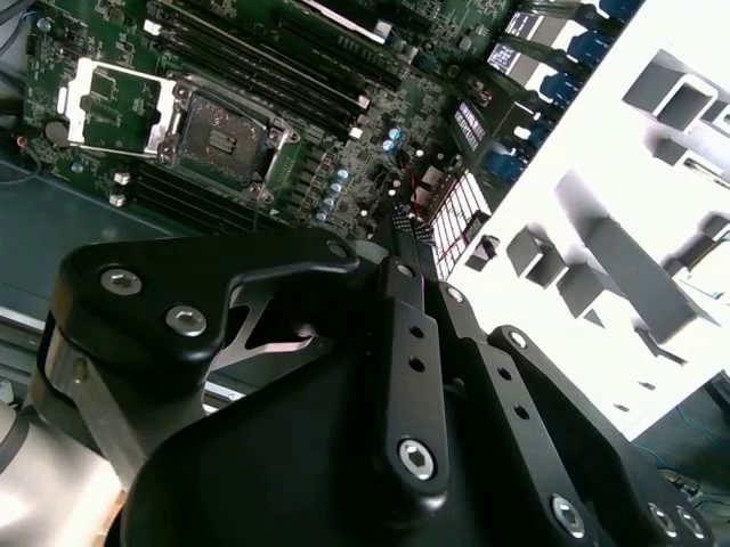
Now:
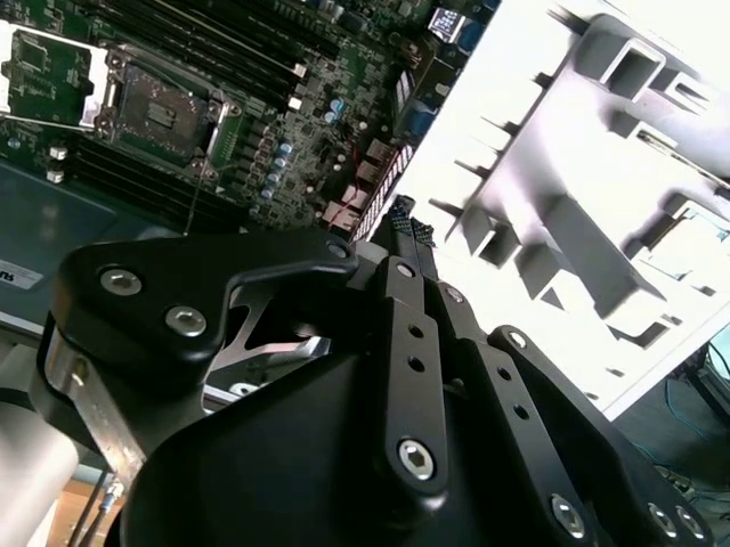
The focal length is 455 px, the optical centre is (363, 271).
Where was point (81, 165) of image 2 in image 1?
[141, 189]
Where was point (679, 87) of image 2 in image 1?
[727, 117]
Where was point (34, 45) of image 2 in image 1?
[104, 76]
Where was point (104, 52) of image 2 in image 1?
[172, 84]
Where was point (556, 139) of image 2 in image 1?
[602, 165]
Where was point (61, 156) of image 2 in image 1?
[124, 181]
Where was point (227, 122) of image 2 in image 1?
[286, 148]
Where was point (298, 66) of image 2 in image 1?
[361, 98]
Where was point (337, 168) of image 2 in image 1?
[391, 193]
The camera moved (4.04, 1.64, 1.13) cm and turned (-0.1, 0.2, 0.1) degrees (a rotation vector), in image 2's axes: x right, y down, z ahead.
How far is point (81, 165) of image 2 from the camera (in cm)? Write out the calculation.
Same point in image 1: (141, 189)
Lens distortion: small
Corrected for the turn = (141, 189) rotated by (0.1, -0.2, -0.1) degrees = (139, 188)
Parallax in x = 139 - 81 = 58 px
Pixels from centre = 139 - 363 = -224 px
Depth = (focal length · move right - pixels from centre · move ahead) / parallax = (455 · 4.04 - (-224) · 1.13) / 58 = (1838.2 - (-253.12)) / 58 = 2091.32 / 58 = 36.1 cm
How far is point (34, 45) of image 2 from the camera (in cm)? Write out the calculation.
Same point in image 1: (104, 76)
Lens distortion: small
Corrected for the turn = (104, 76) rotated by (0.1, -0.2, -0.1) degrees = (101, 75)
Parallax in x = 101 - 34 = 67 px
Pixels from centre = 101 - 363 = -262 px
Depth = (focal length · move right - pixels from centre · move ahead) / parallax = (455 · 4.04 - (-262) · 1.13) / 67 = (1838.2 - (-296.06)) / 67 = 2134.26 / 67 = 31.9 cm
